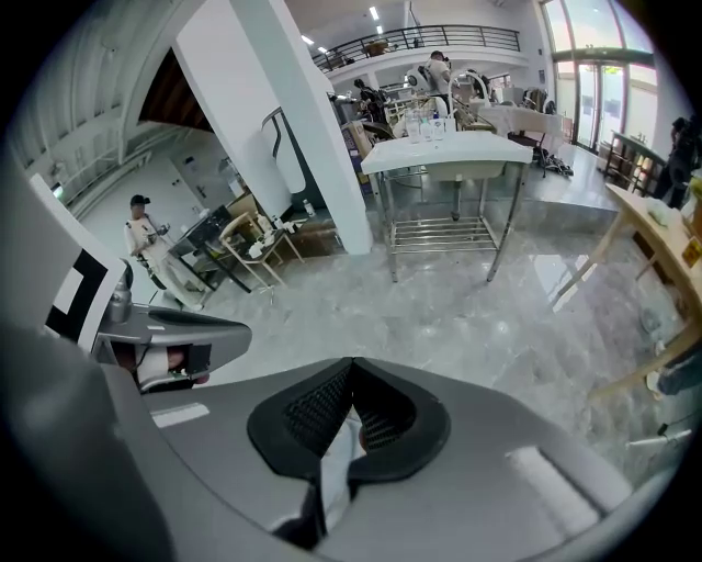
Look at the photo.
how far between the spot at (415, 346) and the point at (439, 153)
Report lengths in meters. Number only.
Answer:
0.94
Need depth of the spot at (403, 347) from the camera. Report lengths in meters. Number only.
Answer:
0.89
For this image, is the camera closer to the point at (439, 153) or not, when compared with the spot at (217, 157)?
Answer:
Yes.
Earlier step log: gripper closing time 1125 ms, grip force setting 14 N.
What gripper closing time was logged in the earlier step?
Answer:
1125 ms
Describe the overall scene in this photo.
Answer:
A fisheye view shows a bright, spacious indoor room with a shiny grey floor, with the grey and black gripper in the foreground. A white-topped table with metal legs and a lower rack stands ahead, with a wooden table on the right and a person in light clothing and a dark cap on the left. Further back are more people and equipment, an upper level with a railing, and tall glass doors.
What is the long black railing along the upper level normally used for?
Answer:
Keeping people from falling
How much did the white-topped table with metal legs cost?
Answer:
The photo can't tell us what that table cost.
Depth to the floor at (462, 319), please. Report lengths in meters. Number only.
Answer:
0.87
